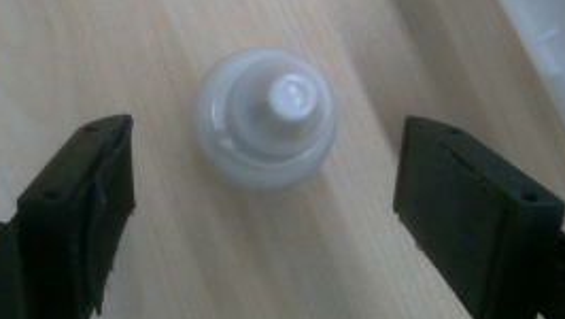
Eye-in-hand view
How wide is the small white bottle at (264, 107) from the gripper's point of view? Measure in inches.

1.7

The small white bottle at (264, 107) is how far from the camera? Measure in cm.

14.3

